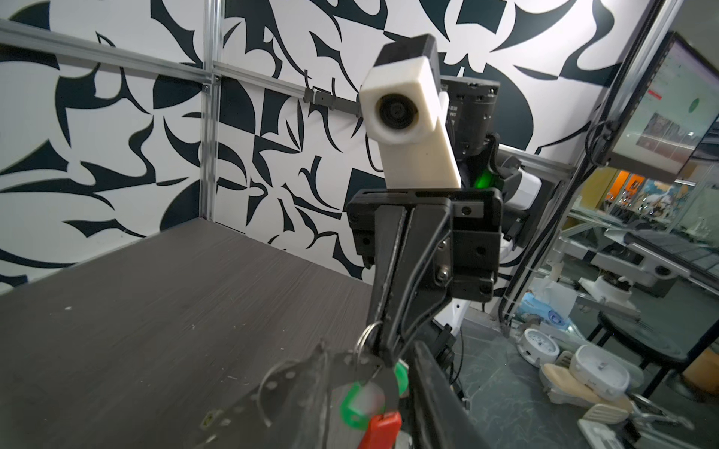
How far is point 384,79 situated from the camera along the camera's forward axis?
115 millimetres

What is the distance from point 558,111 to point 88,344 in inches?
40.38

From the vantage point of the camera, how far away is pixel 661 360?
3.644 feet

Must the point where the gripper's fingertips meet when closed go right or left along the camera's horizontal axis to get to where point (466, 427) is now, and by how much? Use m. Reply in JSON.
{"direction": "right", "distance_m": 0.024}

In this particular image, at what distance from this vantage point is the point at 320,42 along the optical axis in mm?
671

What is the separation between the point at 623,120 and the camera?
44.9 centimetres

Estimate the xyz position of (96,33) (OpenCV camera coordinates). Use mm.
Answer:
(-535, -331, 491)

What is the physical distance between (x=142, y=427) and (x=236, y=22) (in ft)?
2.825

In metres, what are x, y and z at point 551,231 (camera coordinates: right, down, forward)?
(0.465, 0.040, 0.639)

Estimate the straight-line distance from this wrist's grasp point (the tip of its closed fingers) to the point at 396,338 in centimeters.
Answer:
2.2

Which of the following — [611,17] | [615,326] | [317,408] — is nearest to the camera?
[317,408]

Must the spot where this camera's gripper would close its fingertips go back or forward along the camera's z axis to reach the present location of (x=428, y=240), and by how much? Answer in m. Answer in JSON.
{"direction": "forward", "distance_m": 0.040}

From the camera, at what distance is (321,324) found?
57.5 cm

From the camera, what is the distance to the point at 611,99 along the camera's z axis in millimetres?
548

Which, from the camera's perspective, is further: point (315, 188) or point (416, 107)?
point (315, 188)

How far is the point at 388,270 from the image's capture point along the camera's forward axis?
12.8cm

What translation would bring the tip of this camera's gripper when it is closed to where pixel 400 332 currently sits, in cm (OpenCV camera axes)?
(1.5, 0.0, 2.1)

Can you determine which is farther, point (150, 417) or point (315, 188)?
point (315, 188)

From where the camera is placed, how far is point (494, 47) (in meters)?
0.594

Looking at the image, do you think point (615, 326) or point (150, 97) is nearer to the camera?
point (150, 97)

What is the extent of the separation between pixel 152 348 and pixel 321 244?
0.478 meters

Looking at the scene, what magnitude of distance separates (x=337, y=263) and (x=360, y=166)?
317mm

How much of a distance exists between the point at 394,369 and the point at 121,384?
1.634 ft

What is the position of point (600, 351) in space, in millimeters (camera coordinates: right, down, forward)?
(541, 302, 588)

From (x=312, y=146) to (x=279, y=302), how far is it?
16.55 inches

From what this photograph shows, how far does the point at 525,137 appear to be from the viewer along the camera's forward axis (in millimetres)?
628

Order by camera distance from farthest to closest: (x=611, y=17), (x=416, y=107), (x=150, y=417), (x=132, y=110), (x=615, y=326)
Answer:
1. (x=615, y=326)
2. (x=132, y=110)
3. (x=611, y=17)
4. (x=150, y=417)
5. (x=416, y=107)
